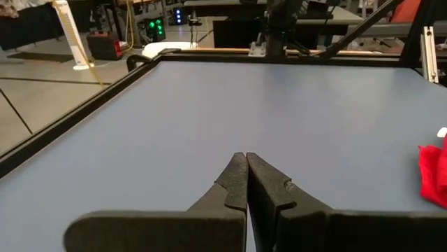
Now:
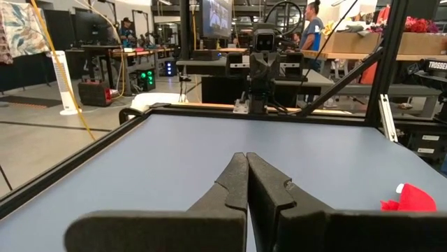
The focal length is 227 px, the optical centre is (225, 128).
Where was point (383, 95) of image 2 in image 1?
[427, 28]
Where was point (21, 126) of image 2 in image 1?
[38, 82]
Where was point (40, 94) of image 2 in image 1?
[52, 49]
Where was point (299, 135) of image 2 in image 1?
[323, 78]
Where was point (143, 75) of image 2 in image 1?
[152, 24]
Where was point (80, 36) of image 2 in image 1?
out of view
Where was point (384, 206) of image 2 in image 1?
[422, 152]
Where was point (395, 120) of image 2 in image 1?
[438, 58]
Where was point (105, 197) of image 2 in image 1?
[117, 145]
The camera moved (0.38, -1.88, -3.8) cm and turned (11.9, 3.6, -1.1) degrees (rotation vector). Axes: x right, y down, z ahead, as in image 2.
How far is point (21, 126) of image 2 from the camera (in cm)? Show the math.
Match in image 1: (38, 82)
Lens distortion: small
With the camera's turn undone = (38, 82) rotated by (-11.9, -3.6, 1.1) degrees = (18, 125)
Shift in x = 18 - 21 = -3 px, too small to triangulate
Depth by eye ~ 288.6 cm
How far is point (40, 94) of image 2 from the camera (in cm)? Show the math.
Match in image 1: (52, 49)
Lens distortion: small
With the camera's turn undone = (52, 49) rotated by (-11.9, -3.6, 1.1) degrees = (39, 93)
Shift in x = 39 - 40 = -1 px, too small to triangulate
Depth by eye ~ 436.3 cm
